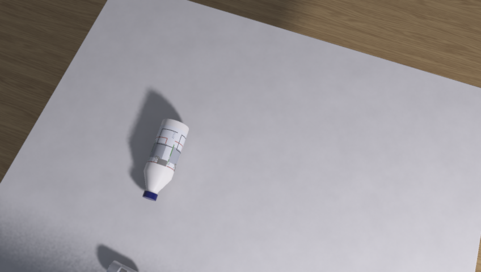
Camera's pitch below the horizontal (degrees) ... 70
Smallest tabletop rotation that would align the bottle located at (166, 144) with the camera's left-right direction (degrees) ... 74
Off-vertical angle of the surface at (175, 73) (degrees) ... 90
